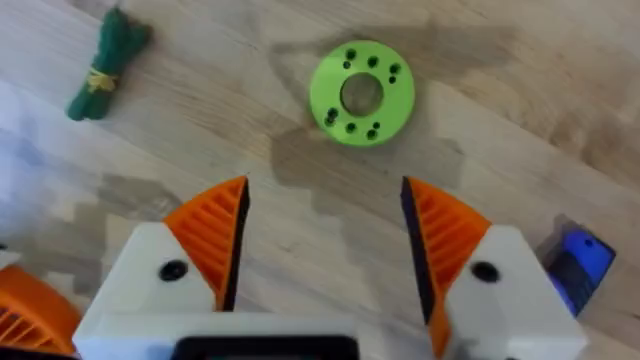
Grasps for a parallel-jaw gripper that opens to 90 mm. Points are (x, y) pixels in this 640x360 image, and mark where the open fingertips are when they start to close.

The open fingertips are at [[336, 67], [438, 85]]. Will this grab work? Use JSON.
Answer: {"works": false, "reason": "finger_hits_object"}

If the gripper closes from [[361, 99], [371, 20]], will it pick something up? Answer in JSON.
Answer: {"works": true}

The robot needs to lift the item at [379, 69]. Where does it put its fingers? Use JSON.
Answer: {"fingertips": [[320, 140], [358, 97]]}

